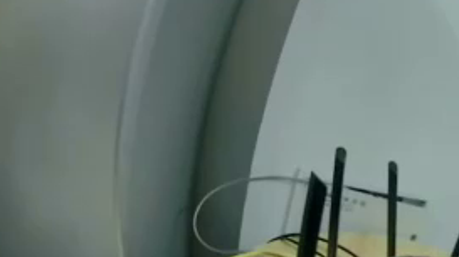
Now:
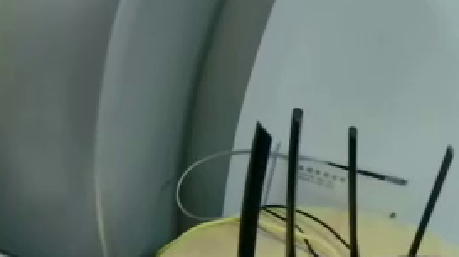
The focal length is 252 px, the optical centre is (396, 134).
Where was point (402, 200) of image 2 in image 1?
[422, 222]
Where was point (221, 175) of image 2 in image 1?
[237, 204]
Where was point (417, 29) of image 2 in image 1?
[433, 50]
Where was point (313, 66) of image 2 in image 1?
[331, 90]
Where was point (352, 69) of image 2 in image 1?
[370, 93]
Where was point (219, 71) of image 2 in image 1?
[230, 95]
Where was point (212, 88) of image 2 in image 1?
[224, 112]
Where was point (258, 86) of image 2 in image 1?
[274, 112]
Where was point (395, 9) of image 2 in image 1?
[411, 30]
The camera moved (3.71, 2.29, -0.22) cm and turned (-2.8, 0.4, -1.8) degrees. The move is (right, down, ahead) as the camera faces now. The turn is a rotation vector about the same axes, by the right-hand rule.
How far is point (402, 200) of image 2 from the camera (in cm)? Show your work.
Same point in image 1: (422, 222)
Lens distortion: small
Corrected for the turn = (422, 222) rotated by (2.8, -0.4, 1.8) degrees = (417, 209)
Shift in x = 417 − 402 = 15 px
Pixels from centre = 417 − 396 = 21 px
Depth = (focal length × move right − pixels from centre × move ahead) ÷ shift = (252 × 3.71 − 21 × (-0.22)) ÷ 15 = (934.92 − (-4.62)) ÷ 15 = 939.54 ÷ 15 = 62.6 cm
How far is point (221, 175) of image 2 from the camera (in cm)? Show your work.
Same point in image 1: (237, 204)
Lens distortion: too large to triangulate
Depth ≈ 61.3 cm
